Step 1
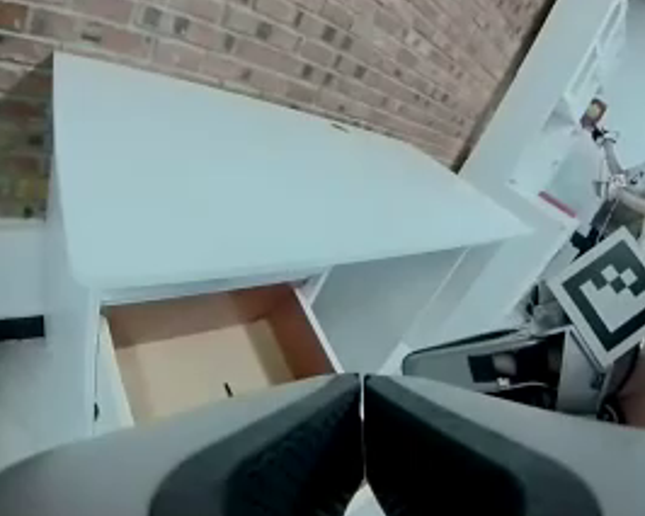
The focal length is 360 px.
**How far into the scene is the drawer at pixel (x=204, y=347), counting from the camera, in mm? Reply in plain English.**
547 mm or so.

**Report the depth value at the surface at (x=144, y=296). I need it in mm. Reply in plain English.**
Approximately 382 mm.

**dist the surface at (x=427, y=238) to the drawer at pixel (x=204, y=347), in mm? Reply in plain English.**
My estimate is 401 mm.

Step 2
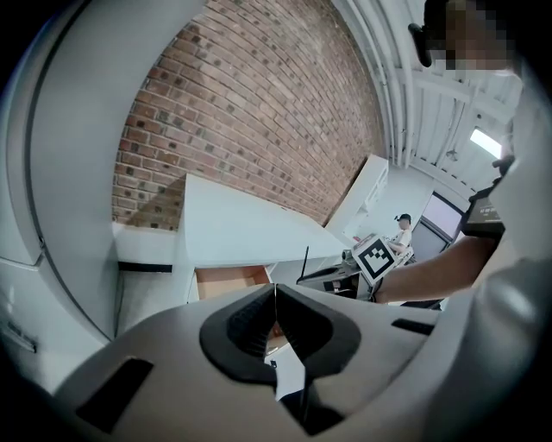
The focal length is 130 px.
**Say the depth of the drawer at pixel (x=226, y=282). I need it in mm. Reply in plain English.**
Its depth is about 475 mm.

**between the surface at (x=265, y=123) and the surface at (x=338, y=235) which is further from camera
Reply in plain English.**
The surface at (x=338, y=235), by depth.

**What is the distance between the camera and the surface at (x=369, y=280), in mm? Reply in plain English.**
179 mm or so.

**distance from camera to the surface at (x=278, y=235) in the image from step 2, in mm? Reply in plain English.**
It's 553 mm away.

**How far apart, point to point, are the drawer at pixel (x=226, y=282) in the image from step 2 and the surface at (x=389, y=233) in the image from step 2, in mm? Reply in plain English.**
approx 3191 mm

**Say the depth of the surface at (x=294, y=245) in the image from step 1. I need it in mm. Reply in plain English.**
That's 412 mm.

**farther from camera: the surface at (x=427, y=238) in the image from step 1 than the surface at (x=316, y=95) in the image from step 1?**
nope

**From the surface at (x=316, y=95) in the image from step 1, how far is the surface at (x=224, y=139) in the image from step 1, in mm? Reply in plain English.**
Approximately 540 mm.

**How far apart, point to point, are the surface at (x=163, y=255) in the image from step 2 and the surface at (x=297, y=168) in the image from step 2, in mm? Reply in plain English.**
Roughly 1209 mm in a straight line.

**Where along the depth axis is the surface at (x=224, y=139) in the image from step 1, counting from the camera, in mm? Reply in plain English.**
587 mm, roughly.

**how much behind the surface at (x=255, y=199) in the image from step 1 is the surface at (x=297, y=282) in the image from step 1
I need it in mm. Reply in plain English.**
By about 110 mm.

